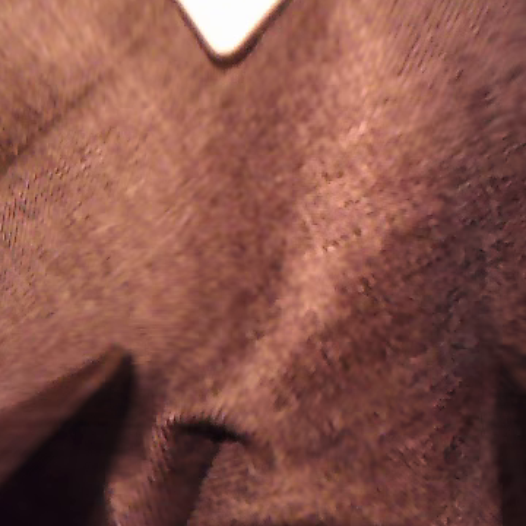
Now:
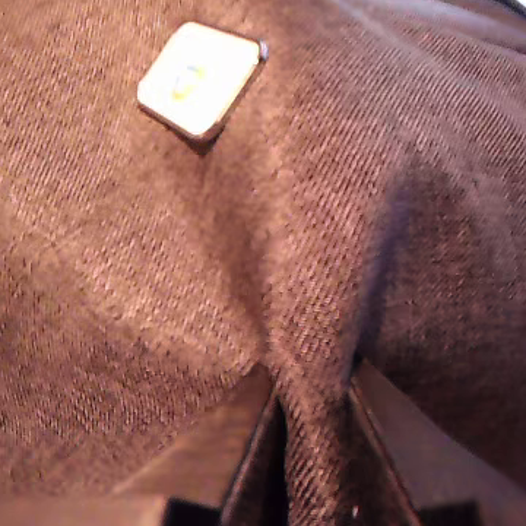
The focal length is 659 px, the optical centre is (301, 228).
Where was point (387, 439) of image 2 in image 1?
on the gripper
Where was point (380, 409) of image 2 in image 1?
on the gripper
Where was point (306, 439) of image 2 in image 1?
moved
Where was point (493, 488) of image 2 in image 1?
on the gripper
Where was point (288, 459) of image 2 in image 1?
moved
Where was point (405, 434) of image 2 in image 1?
on the gripper
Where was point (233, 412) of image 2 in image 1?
on the gripper
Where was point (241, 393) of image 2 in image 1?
on the gripper
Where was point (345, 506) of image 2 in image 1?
moved
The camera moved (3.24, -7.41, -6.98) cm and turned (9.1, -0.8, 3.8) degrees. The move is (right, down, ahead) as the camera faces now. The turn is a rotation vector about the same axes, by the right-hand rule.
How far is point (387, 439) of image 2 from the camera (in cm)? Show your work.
In image 1: it moves with the camera, so can't triangulate
Depth ≈ 9.3 cm
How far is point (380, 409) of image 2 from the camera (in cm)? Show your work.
In image 1: it moves with the camera, so can't triangulate
Depth ≈ 10.2 cm
